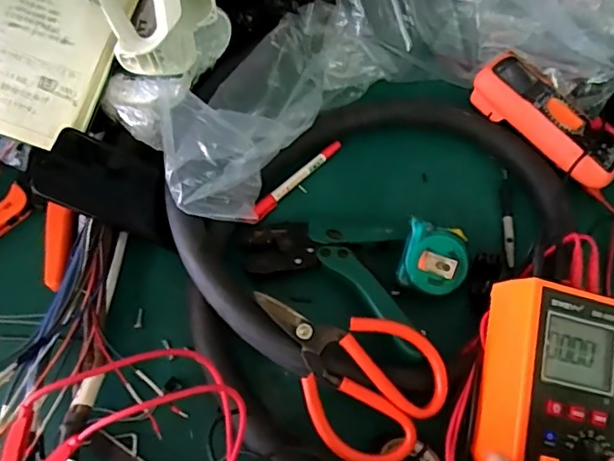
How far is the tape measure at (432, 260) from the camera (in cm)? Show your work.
Edge pixels: (445, 227), (428, 294)
True size across the line of sight ≈ 6.7 cm
Size in pixels = √((445 - 428)² + (294 - 227)²) = 69 px
Focal length ≈ 550 px
Depth = focal length × true size / size in pixels = 550 × 6.7 / 69 = 53.4 cm
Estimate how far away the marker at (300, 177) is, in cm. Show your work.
Edge pixels: (255, 215), (337, 140)
True size across the line of sight ≈ 12.0 cm
Size in pixels = √((337 - 255)² + (215 - 140)²) = 111 px
Depth = focal length × true size / size in pixels = 550 × 12.0 / 111 = 59.5 cm
